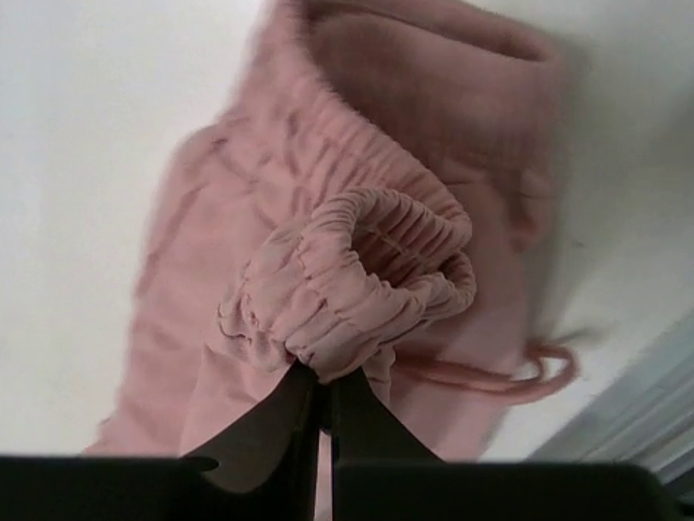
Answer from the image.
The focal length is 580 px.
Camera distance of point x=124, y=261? 31.4 cm
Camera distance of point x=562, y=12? 16.9 cm
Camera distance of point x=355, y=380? 11.3 cm
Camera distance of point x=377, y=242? 14.6 cm
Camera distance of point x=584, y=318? 22.5 cm
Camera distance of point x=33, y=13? 24.2 cm
